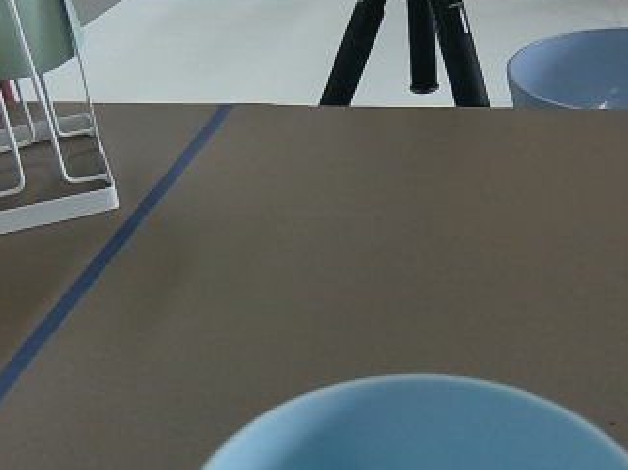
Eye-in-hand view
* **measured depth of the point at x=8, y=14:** 0.51 metres
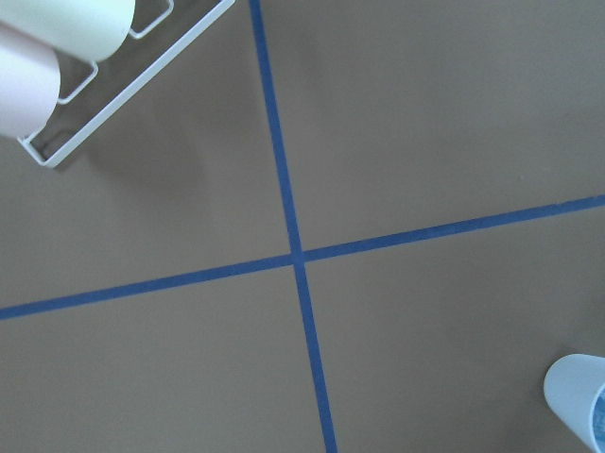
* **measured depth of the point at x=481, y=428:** 0.38 metres
